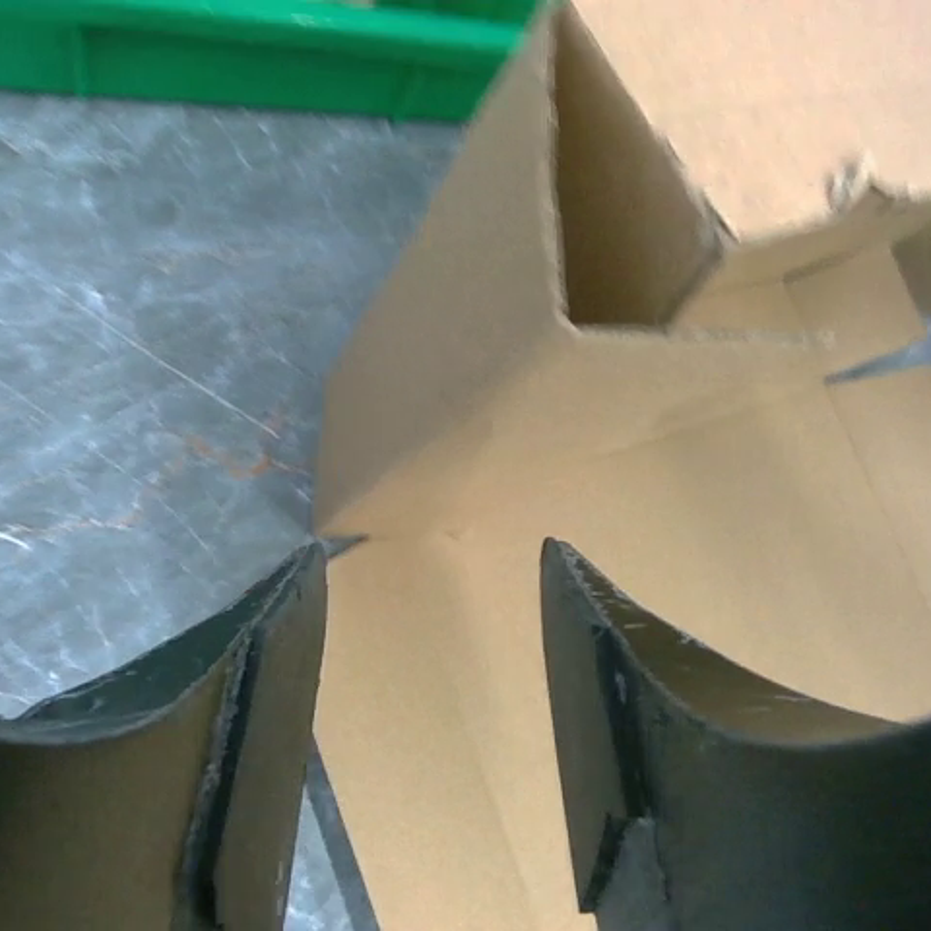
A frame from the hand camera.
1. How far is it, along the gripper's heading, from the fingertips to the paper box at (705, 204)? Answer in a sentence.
The gripper's remaining advance to be level with the paper box at (705, 204) is 3.0 centimetres.
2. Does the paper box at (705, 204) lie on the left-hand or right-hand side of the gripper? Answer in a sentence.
To center on the paper box at (705, 204), the arm must translate right.
